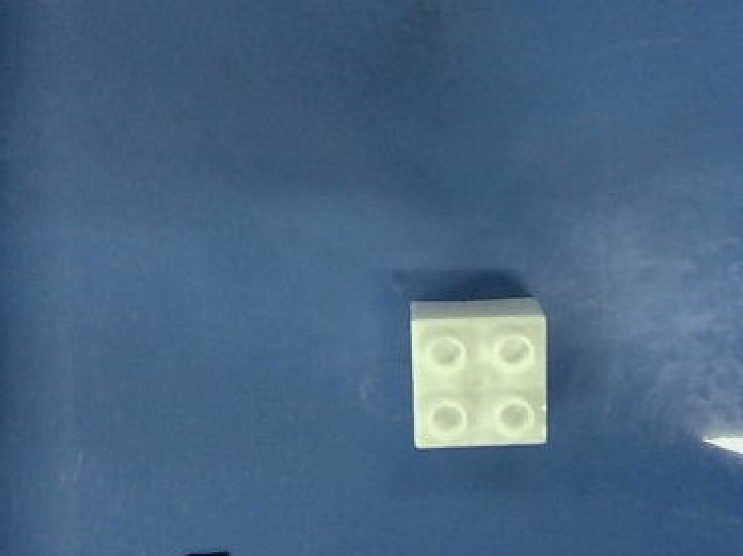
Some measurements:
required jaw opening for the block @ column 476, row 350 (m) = 0.03
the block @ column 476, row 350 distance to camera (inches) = 9
